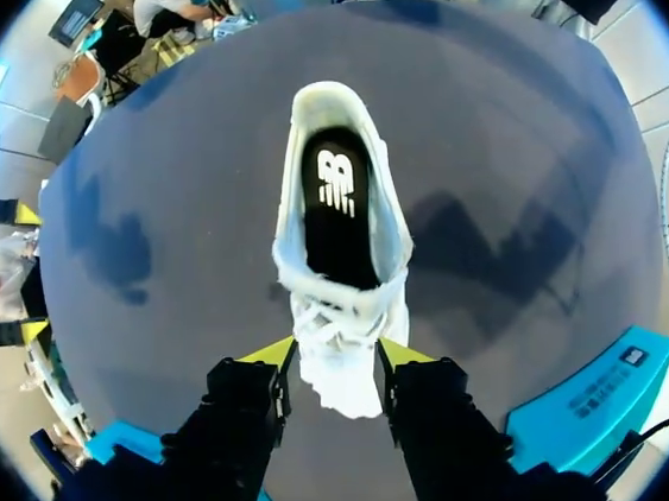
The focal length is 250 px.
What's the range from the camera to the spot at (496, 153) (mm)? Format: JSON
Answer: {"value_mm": 231}
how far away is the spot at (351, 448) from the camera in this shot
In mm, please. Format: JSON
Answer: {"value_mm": 258}
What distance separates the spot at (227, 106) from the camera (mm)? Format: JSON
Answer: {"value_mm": 262}
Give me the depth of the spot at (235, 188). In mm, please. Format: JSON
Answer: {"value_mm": 263}
